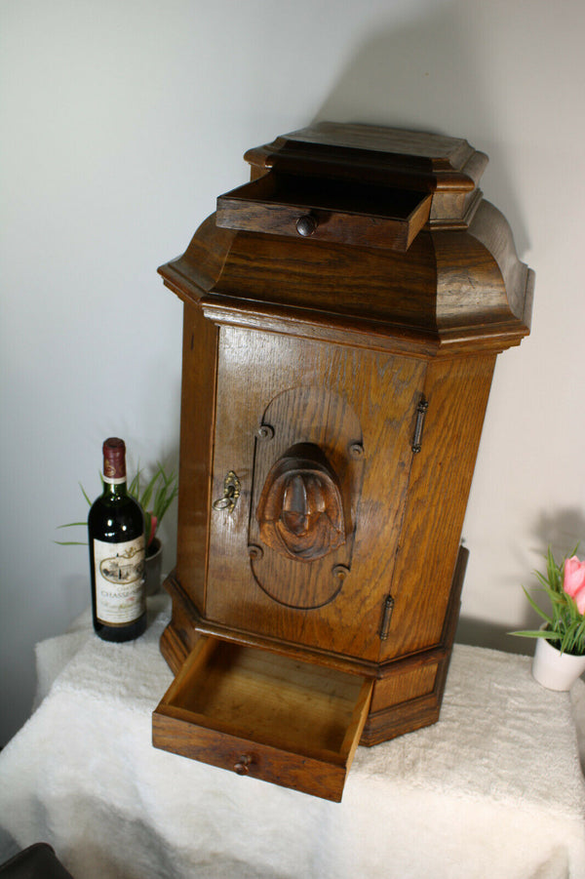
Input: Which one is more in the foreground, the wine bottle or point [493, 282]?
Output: point [493, 282]
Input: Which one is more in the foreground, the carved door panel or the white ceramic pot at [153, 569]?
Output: the carved door panel
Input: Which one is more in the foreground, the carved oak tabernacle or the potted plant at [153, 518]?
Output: the carved oak tabernacle
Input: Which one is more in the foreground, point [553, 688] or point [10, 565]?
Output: point [553, 688]
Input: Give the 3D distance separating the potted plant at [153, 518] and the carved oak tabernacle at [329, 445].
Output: roughly 53 cm
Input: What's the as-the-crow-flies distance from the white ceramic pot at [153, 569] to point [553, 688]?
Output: roughly 65 cm
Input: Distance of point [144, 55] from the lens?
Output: roughly 170 cm
